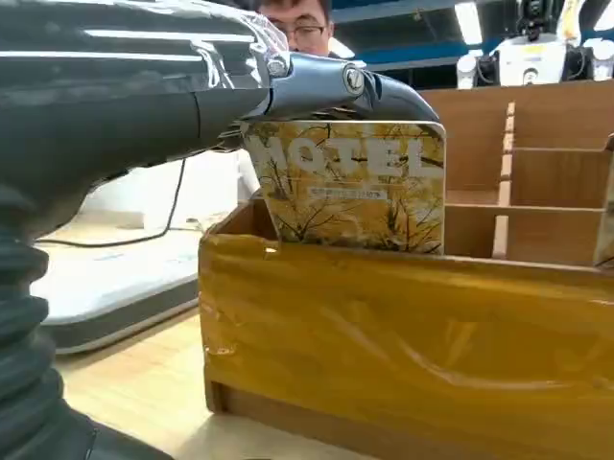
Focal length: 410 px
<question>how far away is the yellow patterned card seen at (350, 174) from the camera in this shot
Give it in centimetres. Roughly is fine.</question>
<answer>11 centimetres</answer>
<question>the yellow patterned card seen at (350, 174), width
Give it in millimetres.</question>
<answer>54 millimetres</answer>
